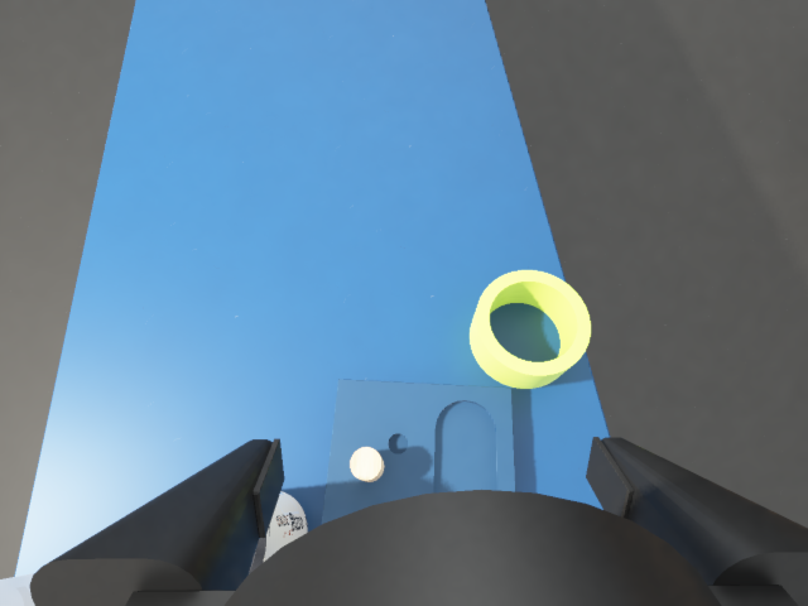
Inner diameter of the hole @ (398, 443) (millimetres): 17
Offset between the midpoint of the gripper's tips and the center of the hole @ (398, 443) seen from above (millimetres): 38
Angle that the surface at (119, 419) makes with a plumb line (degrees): 90
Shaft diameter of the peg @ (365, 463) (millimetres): 24
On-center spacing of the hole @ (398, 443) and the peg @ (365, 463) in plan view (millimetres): 30
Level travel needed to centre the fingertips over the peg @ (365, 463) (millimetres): 44
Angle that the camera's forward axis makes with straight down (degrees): 24
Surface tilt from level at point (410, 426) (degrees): 0
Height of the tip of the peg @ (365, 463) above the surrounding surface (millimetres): 34
